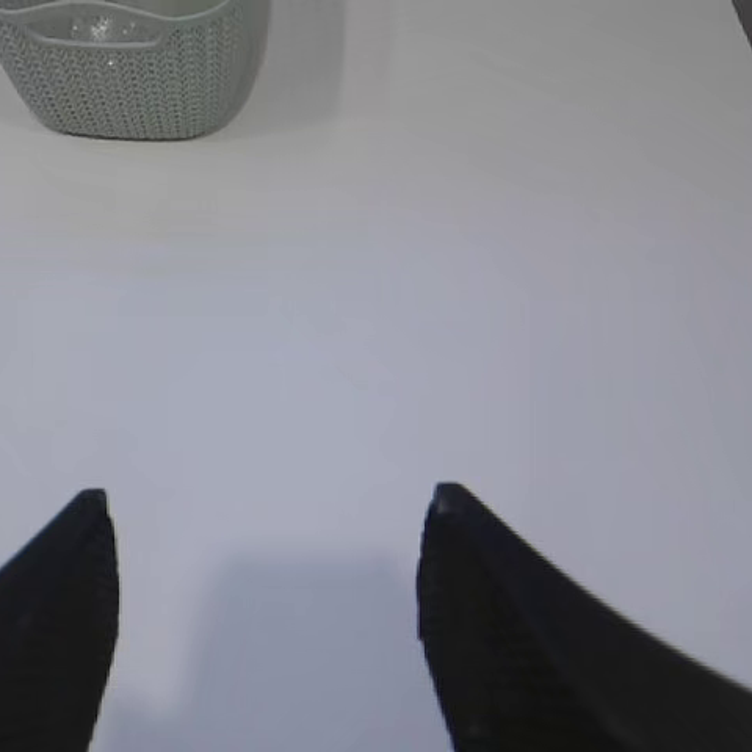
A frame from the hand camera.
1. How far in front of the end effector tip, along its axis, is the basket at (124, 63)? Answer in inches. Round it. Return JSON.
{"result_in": 14}
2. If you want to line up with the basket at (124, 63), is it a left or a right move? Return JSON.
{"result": "left"}
